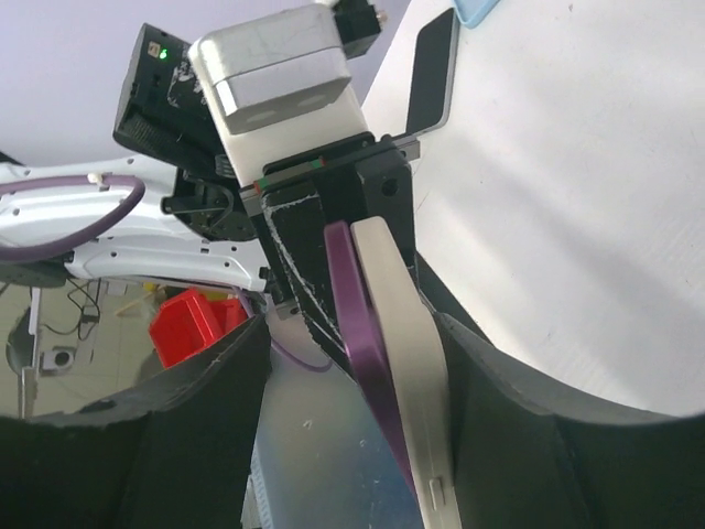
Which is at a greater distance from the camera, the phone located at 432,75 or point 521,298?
I'd go with the phone located at 432,75.
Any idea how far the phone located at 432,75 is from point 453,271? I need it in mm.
Around 248 mm, point to point.
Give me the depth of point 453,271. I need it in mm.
442 mm or so.
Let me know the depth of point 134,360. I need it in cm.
Roughly 307.9 cm from the viewpoint.
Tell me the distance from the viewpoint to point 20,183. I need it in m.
0.326 m or so.
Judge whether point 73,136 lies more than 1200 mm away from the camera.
no
